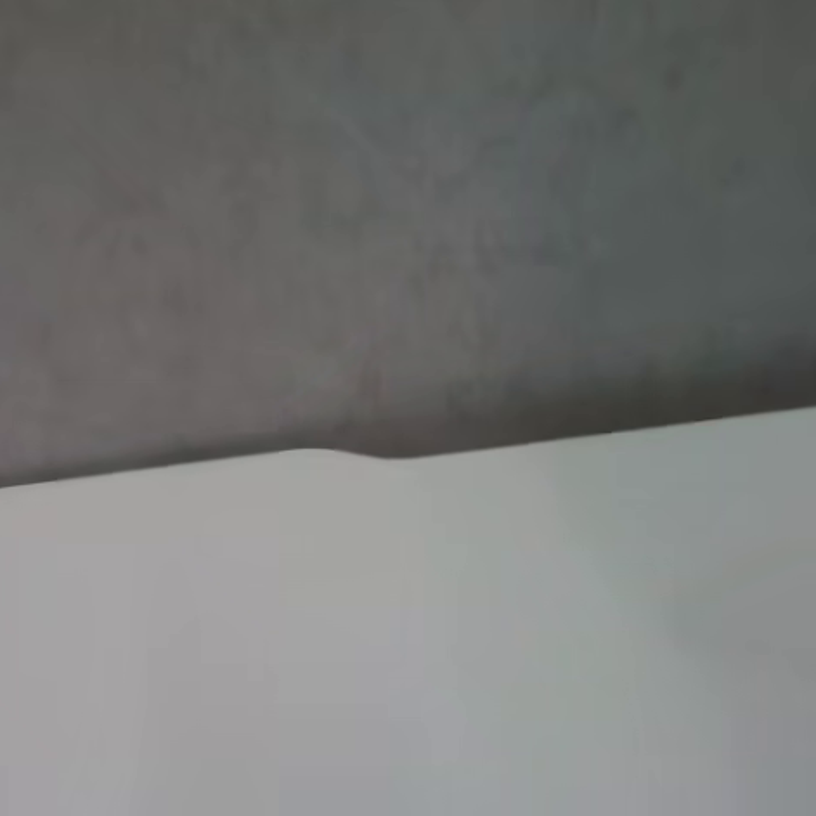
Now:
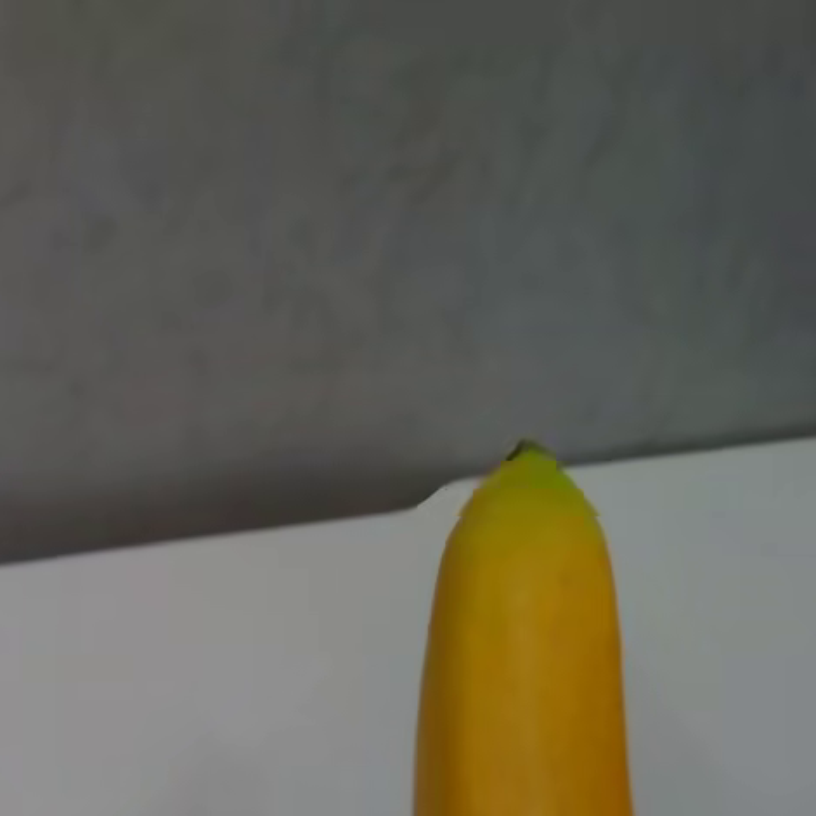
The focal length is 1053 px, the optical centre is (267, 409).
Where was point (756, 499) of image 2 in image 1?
out of view
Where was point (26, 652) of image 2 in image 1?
[562, 541]
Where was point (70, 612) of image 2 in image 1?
[594, 508]
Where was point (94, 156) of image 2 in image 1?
[614, 56]
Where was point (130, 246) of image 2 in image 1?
[642, 146]
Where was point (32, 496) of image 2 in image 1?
[529, 407]
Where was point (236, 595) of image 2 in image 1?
[763, 494]
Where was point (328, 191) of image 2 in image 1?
out of view
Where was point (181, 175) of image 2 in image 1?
[699, 66]
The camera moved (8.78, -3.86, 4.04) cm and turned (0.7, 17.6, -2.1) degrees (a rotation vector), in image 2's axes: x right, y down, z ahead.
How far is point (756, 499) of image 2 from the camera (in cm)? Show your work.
In image 1: out of view, so can't triangulate
Estimated depth ≈ 67.0 cm
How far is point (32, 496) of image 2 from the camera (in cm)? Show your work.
In image 1: (529, 407)
Lens distortion: small
Corrected for the turn = (529, 407) rotated by (-0.7, -17.6, 2.1) degrees = (200, 423)
Shift in x = 200 - 32 = 168 px
Pixels from centre = 200 - 267 = -67 px
Depth = (focal length * move right - pixels from centre * move ahead) / shift = (1053 * 8.78 - (-67) * 4.04) / 168 = (9245.34 - (-270.68)) / 168 = 9516.02 / 168 = 56.6 cm
